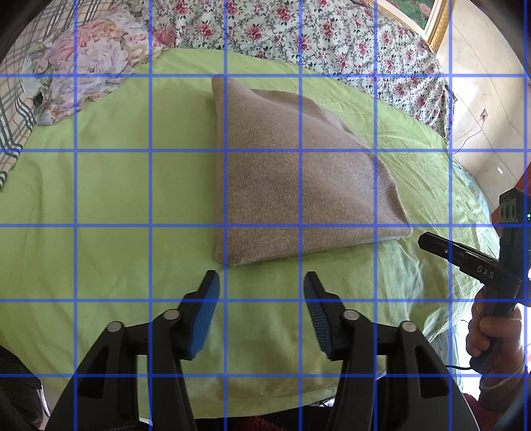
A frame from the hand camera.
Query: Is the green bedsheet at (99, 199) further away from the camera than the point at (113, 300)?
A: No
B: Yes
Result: B
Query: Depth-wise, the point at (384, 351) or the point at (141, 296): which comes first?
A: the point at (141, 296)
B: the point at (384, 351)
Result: B
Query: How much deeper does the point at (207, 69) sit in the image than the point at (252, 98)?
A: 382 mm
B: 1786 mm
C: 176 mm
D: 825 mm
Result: C
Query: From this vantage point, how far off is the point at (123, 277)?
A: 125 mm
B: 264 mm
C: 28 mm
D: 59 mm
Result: A
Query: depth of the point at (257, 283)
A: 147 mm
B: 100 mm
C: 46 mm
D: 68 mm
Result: A
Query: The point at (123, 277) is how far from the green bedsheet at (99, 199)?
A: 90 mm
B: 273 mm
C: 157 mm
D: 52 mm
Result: A
